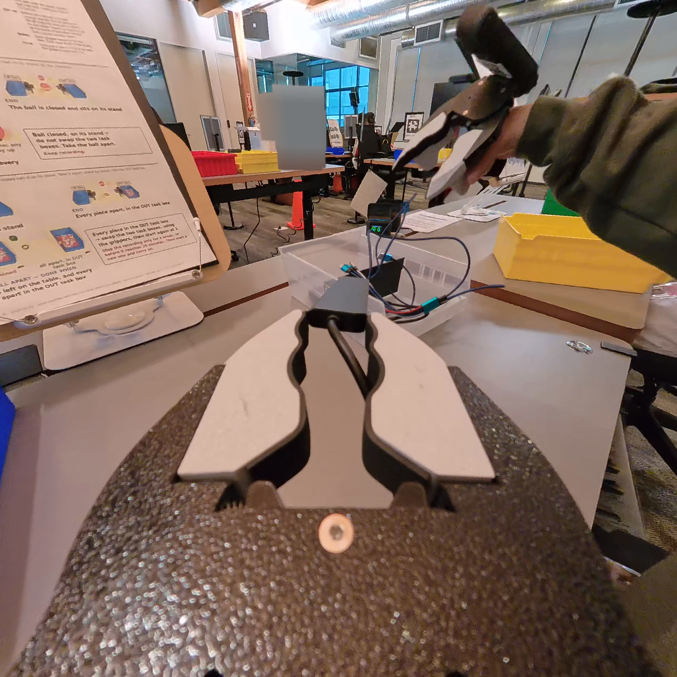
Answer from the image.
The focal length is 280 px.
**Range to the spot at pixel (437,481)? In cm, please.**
6.2 cm or so.

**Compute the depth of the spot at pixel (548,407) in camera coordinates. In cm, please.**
Depth: 35.9 cm.

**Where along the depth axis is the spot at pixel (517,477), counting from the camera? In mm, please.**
Its depth is about 61 mm.

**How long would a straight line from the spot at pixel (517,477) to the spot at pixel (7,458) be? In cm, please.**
~46.3 cm

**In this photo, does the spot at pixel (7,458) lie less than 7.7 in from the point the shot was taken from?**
No.

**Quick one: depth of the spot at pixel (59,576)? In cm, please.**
Around 21.4 cm.

